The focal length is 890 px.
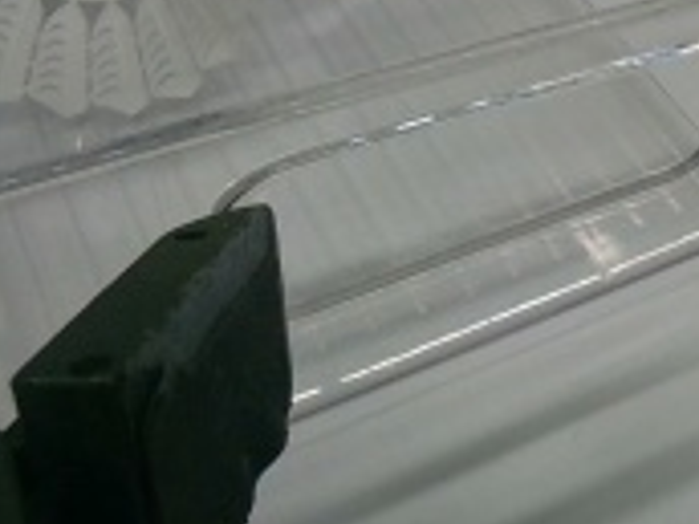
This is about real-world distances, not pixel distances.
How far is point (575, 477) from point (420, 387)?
0.108 ft

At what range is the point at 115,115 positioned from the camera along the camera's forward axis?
205 millimetres

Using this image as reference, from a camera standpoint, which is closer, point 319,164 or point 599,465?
point 599,465

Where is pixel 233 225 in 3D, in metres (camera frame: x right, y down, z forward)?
(-0.012, -0.004, 0.100)

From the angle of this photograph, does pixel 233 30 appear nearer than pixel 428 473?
No

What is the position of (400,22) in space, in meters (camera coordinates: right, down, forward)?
(0.014, -0.060, 0.224)

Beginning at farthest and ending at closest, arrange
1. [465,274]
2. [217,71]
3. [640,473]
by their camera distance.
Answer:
[217,71] > [465,274] > [640,473]

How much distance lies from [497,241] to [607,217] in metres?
0.026

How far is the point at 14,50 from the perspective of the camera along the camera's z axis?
0.710 feet

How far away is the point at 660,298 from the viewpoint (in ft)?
0.574

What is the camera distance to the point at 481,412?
16.1 centimetres

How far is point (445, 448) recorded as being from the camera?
15.7 centimetres

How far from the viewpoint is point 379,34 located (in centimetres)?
22.1

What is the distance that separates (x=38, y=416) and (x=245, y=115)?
0.125ft

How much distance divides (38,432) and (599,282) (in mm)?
127

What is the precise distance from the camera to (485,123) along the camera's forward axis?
7.98 inches

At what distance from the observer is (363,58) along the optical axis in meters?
0.216

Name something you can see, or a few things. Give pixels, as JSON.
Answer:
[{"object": "tray", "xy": [481, 115]}]
